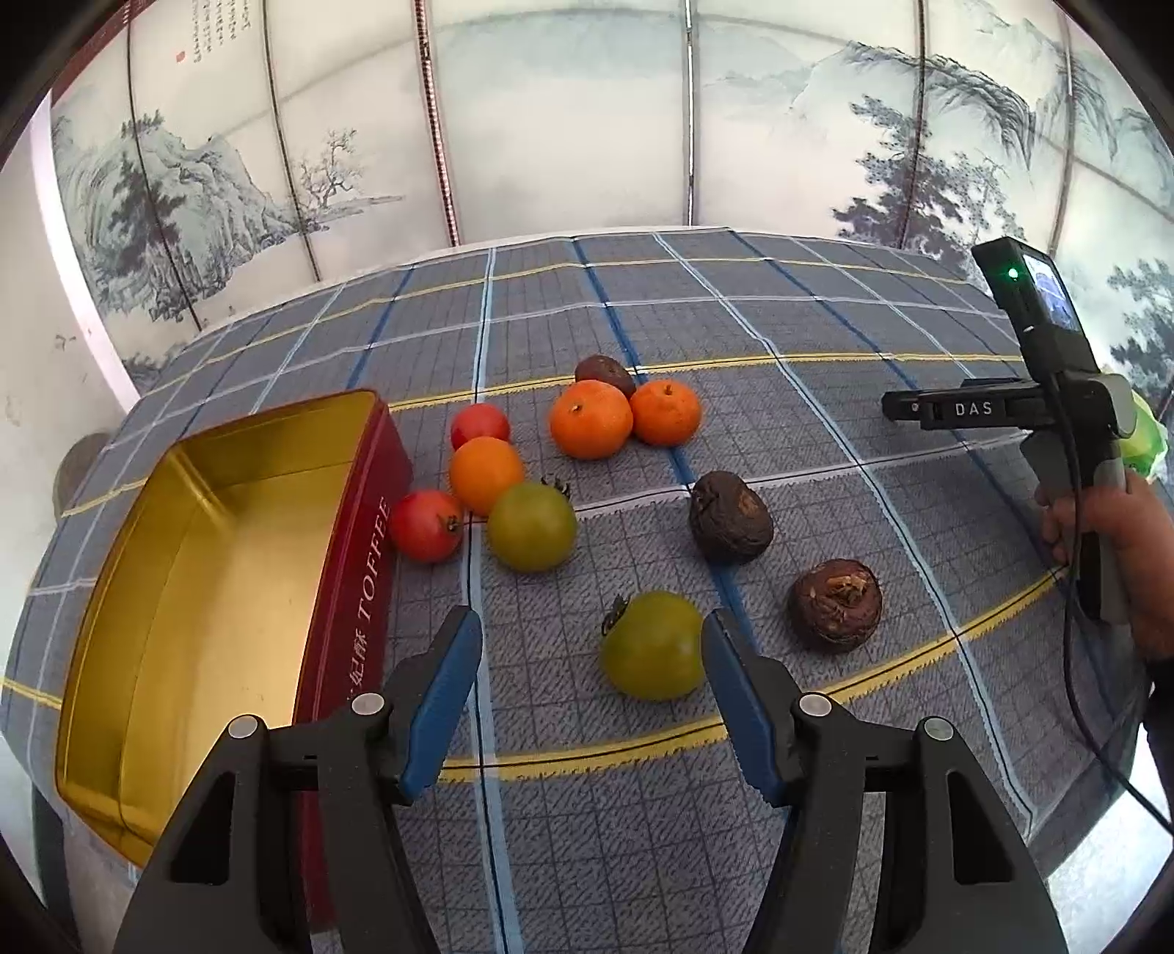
Relative to the dark wrinkled passion fruit at x=731, y=525, the small orange at x=486, y=465 is on the left in the image.
Taking the green tomato at x=532, y=528 as reference, the dark wrinkled passion fruit at x=731, y=525 appears on the right side in the photo.
